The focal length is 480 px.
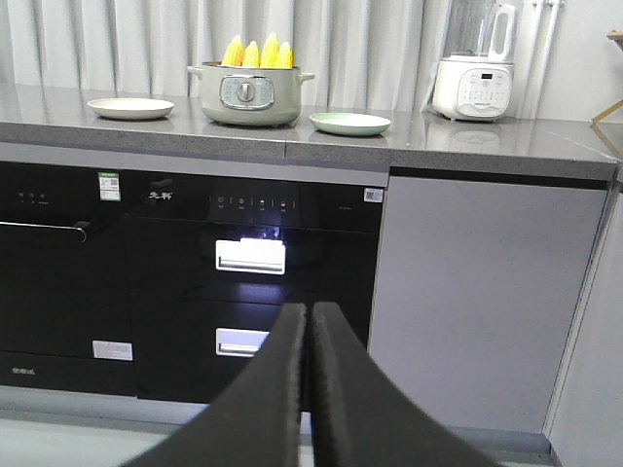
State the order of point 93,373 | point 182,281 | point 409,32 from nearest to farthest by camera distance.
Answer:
1. point 182,281
2. point 93,373
3. point 409,32

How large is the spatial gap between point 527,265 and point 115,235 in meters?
0.943

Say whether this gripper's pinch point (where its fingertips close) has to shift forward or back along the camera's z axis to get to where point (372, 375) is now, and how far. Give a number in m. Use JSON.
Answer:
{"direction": "back", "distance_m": 0.037}

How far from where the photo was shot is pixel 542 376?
1.191m

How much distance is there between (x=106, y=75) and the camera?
1.634 meters

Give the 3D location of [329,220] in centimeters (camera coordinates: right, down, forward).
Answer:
(4.2, 0.3, 108.6)

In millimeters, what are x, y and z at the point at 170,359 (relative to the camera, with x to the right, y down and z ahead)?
(-360, 361, 1244)

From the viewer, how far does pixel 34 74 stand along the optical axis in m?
1.652

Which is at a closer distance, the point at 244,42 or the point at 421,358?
the point at 421,358

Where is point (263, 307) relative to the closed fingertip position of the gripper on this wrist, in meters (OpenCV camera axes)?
(-0.117, 0.187, 1.055)

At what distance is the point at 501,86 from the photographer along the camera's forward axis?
1361mm

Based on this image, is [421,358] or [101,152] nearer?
[101,152]

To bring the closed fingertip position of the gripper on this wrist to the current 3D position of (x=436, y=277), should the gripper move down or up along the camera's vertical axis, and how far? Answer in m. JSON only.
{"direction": "down", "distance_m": 0.106}

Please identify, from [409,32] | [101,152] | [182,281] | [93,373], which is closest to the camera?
[101,152]

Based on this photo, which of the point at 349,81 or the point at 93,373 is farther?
the point at 349,81

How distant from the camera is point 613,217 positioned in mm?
1000

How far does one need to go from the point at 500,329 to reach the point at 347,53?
0.969 metres

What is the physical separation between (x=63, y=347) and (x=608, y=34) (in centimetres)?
175.6

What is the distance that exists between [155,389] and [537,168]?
1.078m

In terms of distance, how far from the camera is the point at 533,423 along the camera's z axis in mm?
1247

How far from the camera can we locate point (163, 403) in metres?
1.299

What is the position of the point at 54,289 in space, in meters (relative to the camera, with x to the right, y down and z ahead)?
(-0.626, 0.171, 1.183)

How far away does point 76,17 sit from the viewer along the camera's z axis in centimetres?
159.8

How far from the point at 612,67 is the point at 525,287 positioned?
2.873ft

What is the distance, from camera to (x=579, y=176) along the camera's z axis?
3.292 ft

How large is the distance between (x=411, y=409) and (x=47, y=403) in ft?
4.986

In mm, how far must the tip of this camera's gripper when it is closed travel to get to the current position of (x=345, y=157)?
917
